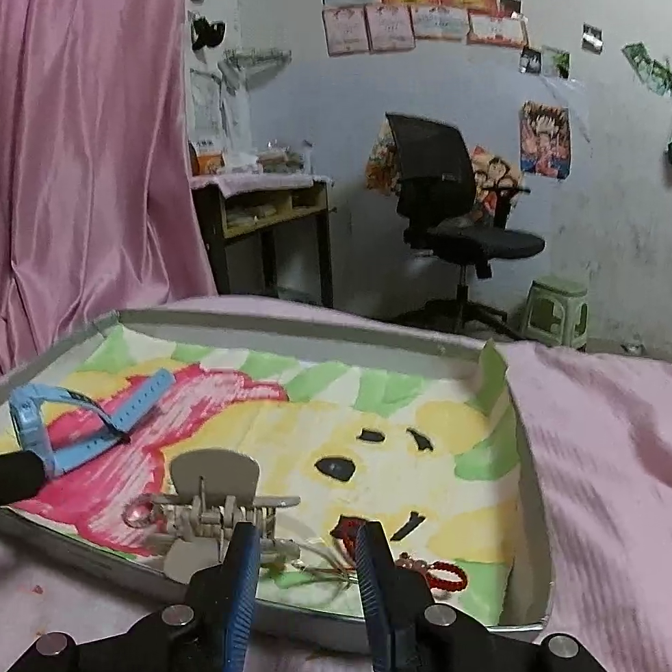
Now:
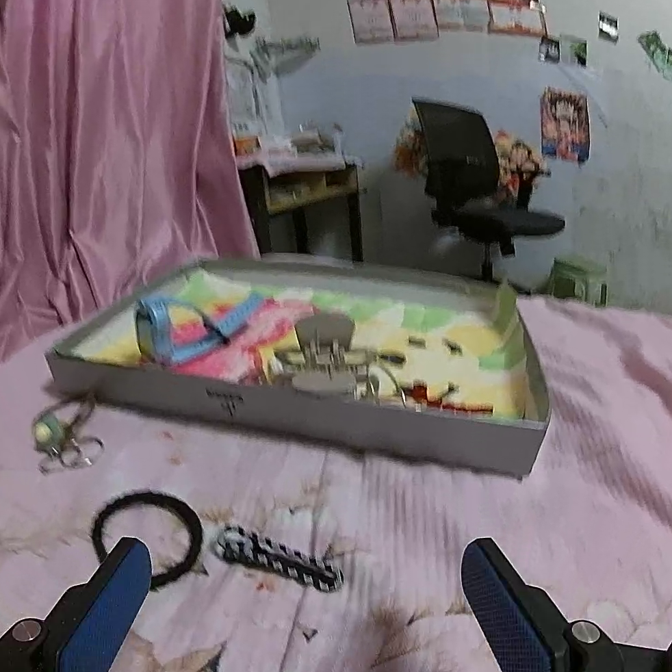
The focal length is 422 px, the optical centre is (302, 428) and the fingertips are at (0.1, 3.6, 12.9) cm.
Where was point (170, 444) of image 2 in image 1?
[38, 605]
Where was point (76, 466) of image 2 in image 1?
out of view
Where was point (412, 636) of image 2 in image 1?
out of view
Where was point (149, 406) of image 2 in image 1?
[24, 541]
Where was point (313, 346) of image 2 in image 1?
[198, 504]
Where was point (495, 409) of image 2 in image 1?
[471, 574]
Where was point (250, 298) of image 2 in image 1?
[168, 368]
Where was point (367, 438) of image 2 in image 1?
[279, 627]
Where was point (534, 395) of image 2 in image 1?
[529, 544]
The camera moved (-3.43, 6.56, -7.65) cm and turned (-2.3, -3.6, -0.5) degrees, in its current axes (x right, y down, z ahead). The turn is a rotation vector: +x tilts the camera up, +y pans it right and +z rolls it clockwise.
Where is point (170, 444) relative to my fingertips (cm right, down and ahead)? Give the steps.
Same point in image 1: (38, 605)
Lens distortion: too large to triangulate
Depth by eye: about 24.0 cm
Right of the camera: about -7.8 cm
Down from the camera: about 1.0 cm
From the fingertips = (right, down, depth) - fingertips = (-7.8, 1.0, 24.0) - (0.1, 3.6, 12.9) = (-7.9, -2.6, 11.1) cm
Between the fingers? no
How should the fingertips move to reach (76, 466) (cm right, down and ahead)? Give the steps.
Same point in image 1: out of view, so can't triangulate
Depth by eye: about 21.9 cm
Right of the camera: about -13.2 cm
Down from the camera: about 2.2 cm
From the fingertips = (right, down, depth) - fingertips = (-13.2, 2.2, 21.9) - (0.1, 3.6, 12.9) = (-13.3, -1.4, 9.0) cm
Between the fingers? no
